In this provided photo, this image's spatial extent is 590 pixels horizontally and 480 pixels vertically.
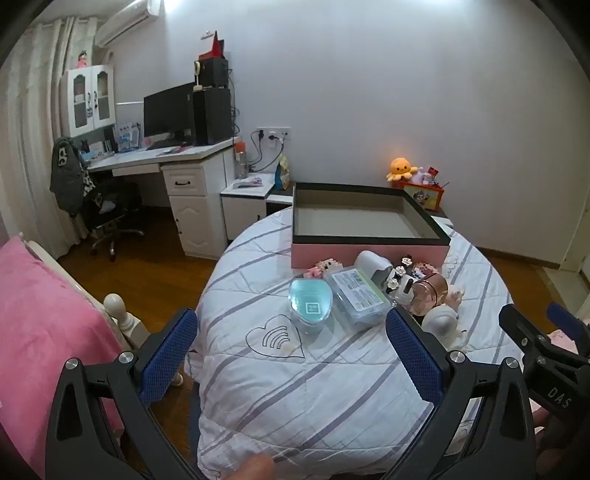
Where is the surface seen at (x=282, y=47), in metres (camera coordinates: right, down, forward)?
(-0.048, -1.289, 1.095)

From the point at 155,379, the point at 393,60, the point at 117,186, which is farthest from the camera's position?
the point at 117,186

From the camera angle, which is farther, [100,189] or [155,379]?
[100,189]

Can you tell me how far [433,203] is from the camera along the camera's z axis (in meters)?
1.25

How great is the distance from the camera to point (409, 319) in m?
0.09

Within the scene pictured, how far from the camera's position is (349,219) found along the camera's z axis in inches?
19.40

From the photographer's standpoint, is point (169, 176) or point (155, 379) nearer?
point (155, 379)

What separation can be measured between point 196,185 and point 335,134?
0.94 metres

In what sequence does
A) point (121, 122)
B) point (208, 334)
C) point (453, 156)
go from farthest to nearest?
point (121, 122), point (453, 156), point (208, 334)

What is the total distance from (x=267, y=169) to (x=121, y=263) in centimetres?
135.3

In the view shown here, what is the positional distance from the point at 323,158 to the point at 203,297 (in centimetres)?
139.4

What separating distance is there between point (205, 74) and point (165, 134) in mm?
703

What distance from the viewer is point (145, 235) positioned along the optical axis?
1.74 m

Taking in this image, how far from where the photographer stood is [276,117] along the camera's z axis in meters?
1.39

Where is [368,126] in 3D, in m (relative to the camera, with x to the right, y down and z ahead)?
(0.524, -0.767, 1.298)

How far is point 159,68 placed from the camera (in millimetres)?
1253

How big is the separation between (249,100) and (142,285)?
145.2 cm

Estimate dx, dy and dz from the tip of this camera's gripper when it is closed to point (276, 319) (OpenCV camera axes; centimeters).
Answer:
(-1.7, 6.1, 14.2)

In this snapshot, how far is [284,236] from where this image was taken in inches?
17.10

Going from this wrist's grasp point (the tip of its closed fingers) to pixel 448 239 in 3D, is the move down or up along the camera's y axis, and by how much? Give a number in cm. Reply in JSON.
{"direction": "up", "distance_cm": 4.0}

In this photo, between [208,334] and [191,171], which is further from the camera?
[191,171]

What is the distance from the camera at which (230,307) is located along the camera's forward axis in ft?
0.94

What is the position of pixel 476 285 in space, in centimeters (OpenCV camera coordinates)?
(34.2, 7.8, 30.6)

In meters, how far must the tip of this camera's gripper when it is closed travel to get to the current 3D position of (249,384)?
0.14

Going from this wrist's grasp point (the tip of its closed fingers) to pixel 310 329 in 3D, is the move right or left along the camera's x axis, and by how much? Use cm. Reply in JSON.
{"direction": "right", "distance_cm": 2.6}

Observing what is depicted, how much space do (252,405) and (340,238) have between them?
25.4 cm

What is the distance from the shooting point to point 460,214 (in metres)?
1.43
